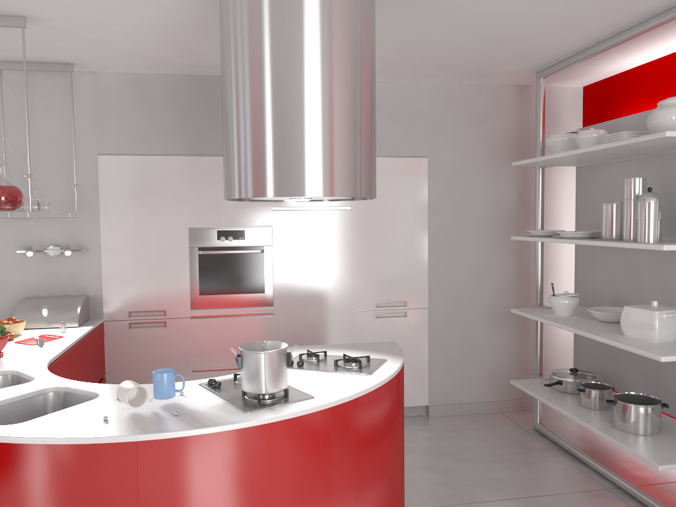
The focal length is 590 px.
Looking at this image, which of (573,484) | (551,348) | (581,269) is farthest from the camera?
(551,348)

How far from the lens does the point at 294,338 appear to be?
14.4 ft

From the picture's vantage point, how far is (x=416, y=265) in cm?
453

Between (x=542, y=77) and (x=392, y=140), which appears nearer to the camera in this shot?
(x=542, y=77)

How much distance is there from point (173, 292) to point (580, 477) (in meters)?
2.93

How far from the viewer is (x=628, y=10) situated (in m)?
2.95

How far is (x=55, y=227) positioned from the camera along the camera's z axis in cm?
405

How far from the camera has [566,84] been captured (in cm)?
461

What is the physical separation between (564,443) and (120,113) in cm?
377

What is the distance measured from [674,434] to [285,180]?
8.15 feet

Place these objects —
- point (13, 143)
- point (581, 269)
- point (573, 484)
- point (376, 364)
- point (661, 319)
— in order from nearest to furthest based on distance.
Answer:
1. point (376, 364)
2. point (661, 319)
3. point (573, 484)
4. point (13, 143)
5. point (581, 269)

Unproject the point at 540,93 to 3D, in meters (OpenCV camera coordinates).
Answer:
(1.43, -1.13, 4.13)

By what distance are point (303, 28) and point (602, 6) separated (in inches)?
65.4

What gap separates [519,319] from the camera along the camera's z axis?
471 cm

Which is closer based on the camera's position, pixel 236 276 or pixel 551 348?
pixel 236 276

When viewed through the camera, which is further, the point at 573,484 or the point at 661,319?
the point at 573,484

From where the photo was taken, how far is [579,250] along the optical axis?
428cm

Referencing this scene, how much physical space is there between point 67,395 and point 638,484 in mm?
3130

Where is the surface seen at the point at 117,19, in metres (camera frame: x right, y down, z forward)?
(-1.13, -1.20, 3.00)

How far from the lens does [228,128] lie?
2314 millimetres

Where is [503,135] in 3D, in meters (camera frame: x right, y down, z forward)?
(1.30, -0.92, 4.59)

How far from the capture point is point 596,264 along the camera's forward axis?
4080mm

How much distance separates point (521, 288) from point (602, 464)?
1524 mm
